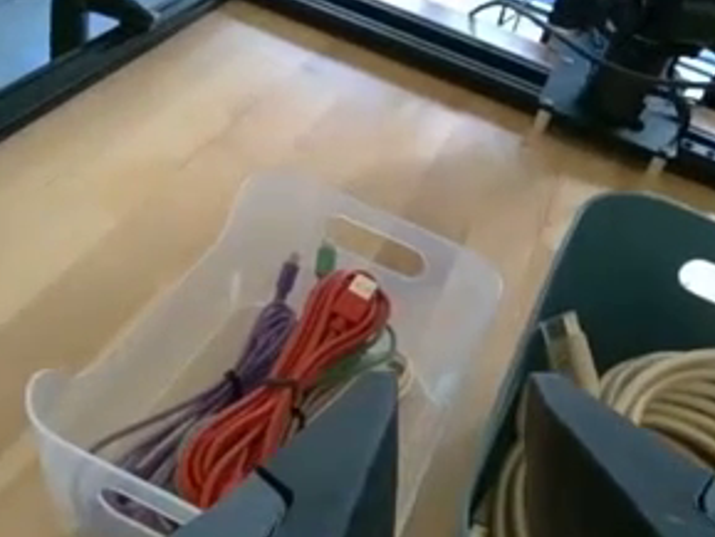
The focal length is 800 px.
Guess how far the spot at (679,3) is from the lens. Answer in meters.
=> Maybe 0.608 m.
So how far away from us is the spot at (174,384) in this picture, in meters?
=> Looks like 0.383 m.
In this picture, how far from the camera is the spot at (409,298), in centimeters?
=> That's 41.9 cm.
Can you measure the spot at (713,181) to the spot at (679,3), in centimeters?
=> Estimated: 16.5 cm.
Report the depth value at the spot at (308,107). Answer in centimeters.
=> Its depth is about 62.2 cm.
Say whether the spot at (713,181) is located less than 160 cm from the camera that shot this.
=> yes
